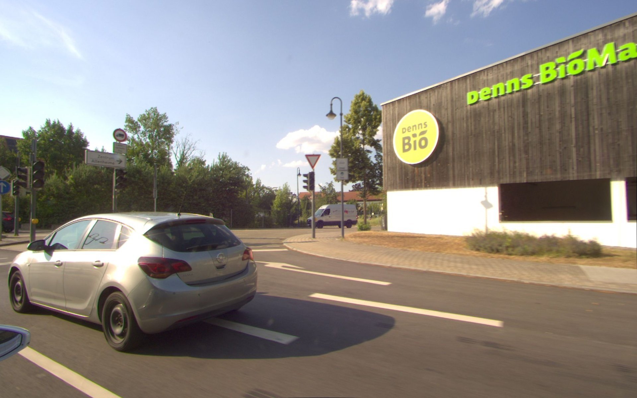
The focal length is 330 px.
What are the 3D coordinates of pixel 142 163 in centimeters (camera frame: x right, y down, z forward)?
(-1743, -395, 3214)

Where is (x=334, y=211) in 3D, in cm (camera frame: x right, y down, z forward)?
(179, 64, 3599)

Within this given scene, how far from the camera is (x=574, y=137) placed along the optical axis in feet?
44.1

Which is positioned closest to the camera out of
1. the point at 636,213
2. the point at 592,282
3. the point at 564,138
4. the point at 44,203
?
the point at 592,282

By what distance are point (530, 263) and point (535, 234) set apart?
692 centimetres

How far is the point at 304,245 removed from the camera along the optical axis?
13497mm

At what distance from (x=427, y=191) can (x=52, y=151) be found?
4738 cm

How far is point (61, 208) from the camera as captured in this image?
96.9 feet

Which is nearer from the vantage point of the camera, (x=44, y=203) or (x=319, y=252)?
(x=319, y=252)

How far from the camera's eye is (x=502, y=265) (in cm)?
869

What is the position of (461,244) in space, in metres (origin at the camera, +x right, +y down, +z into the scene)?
(5.90, 1.57, 13.47)

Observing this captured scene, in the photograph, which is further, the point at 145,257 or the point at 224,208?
the point at 224,208

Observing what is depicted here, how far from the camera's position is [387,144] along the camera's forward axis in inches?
827

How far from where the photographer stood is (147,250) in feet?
11.2

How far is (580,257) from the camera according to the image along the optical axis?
31.8ft

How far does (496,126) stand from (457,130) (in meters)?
2.00

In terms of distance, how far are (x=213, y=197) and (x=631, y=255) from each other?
31.9 m

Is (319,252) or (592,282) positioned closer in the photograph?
(592,282)

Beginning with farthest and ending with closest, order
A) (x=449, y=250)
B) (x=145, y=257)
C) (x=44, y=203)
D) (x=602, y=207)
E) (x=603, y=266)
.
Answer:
(x=44, y=203) → (x=602, y=207) → (x=449, y=250) → (x=603, y=266) → (x=145, y=257)

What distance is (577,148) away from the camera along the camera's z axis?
43.9 ft

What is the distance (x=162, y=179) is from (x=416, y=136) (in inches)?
997

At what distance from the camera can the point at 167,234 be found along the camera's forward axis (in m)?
3.58

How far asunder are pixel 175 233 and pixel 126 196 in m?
32.3
